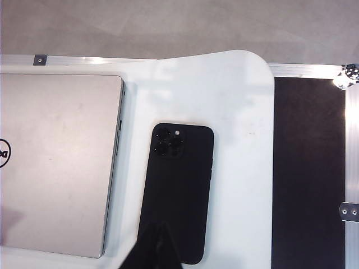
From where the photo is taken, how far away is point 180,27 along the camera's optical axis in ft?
3.674

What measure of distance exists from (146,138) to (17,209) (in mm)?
185

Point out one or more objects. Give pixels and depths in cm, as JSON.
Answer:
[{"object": "phone", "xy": [179, 188], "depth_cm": 30.5}]

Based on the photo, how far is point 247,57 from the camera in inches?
13.26

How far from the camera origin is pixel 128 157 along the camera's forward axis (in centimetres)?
33.4

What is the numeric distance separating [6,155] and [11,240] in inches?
4.28

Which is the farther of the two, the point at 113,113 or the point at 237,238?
the point at 113,113

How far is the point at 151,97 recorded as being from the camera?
0.346 metres

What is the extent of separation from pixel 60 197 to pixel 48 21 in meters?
1.212

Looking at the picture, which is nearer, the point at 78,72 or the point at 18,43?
the point at 78,72

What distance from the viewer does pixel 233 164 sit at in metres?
0.314

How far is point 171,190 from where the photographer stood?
0.305 metres

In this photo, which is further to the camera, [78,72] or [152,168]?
[78,72]

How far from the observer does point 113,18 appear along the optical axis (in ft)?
3.877

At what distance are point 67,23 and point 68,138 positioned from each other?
1.110 m

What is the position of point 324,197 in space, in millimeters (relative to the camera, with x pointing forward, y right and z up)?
(442, 245, -110)

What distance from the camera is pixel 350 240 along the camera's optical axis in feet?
1.387

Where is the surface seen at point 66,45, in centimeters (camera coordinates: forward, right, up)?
(119.4, -54.1, 41.3)
